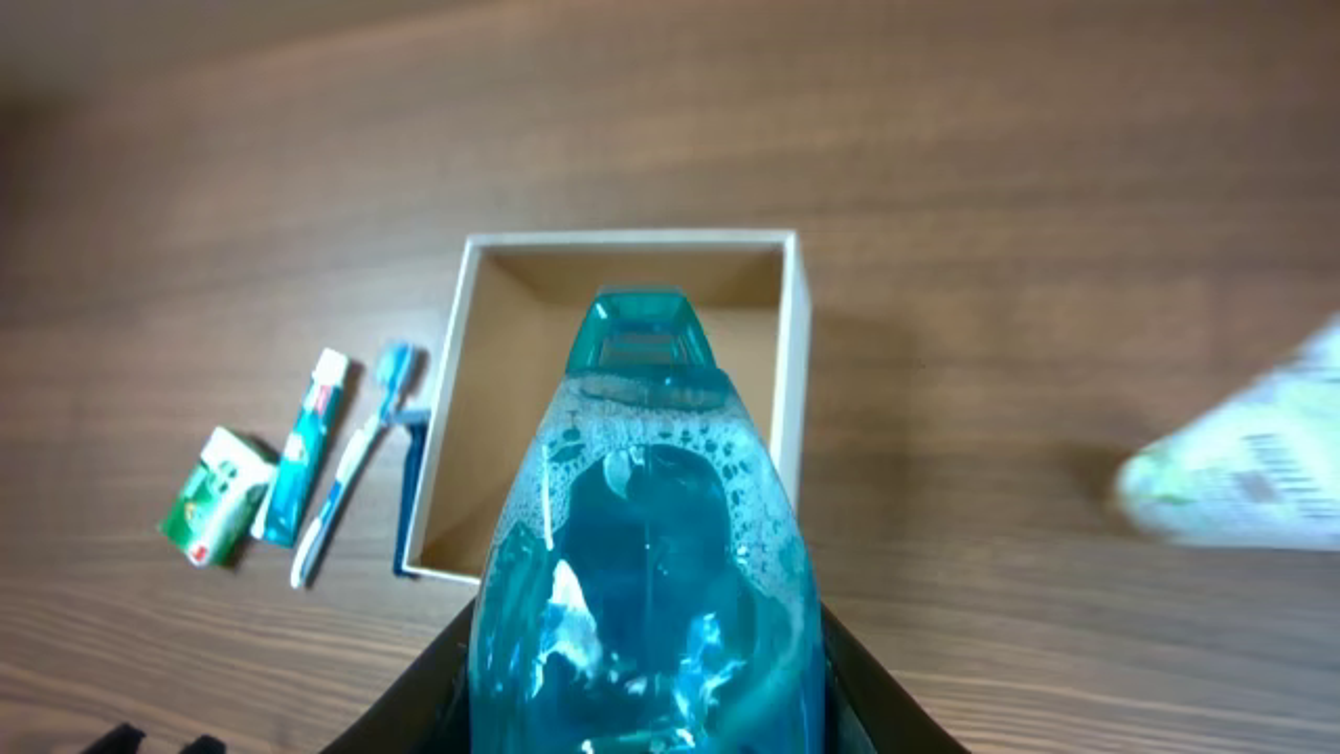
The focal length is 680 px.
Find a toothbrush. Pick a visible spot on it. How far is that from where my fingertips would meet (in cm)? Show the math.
Where the fingertips would meet: at (662, 624), depth ≈ 9.5 cm
Toothbrush: at (398, 359), depth ≈ 49.8 cm
Ahead = object depth - fingertip depth = 49.8 - 9.5 = 40.3 cm
Right of the fingertips ≈ -19.4 cm
Down from the fingertips ≈ -4.6 cm
Distance = sqrt(ahead^2 + right^2 + down^2) = sqrt(40.3^2 + (-19.4)^2 + (-4.6)^2) = 45.0 cm
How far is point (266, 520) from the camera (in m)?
0.49
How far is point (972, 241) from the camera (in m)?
0.41
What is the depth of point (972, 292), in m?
0.40
